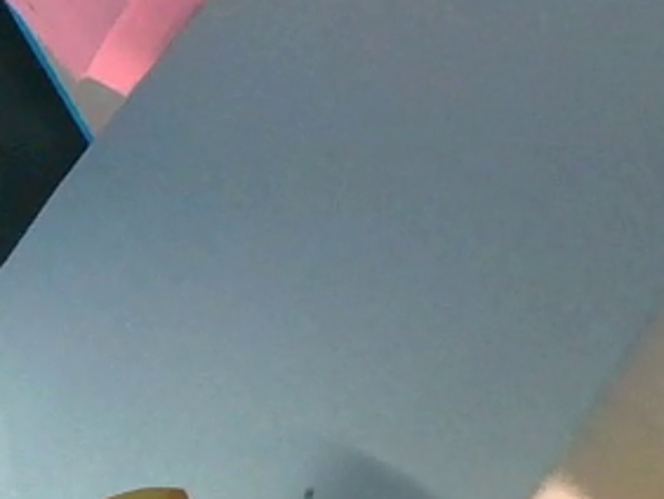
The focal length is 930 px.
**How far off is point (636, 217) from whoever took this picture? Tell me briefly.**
It's roughly 93 mm from the lens.

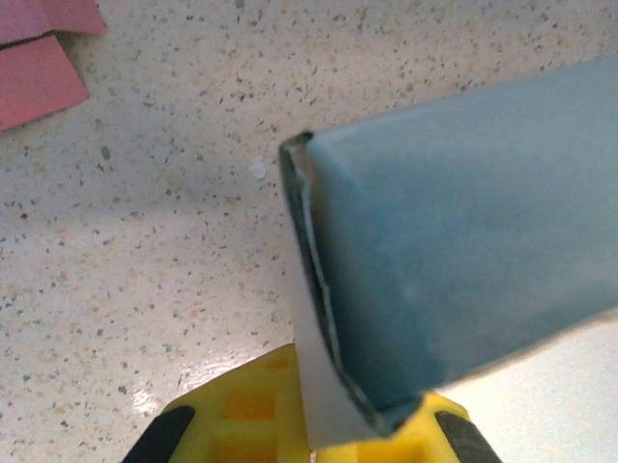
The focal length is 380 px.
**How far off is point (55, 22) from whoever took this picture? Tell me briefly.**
It's roughly 131 mm from the lens.

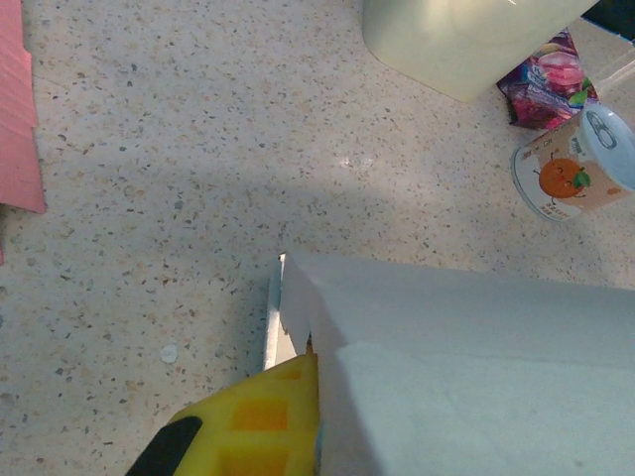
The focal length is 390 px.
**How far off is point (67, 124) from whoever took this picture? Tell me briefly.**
It's roughly 183 mm from the lens.

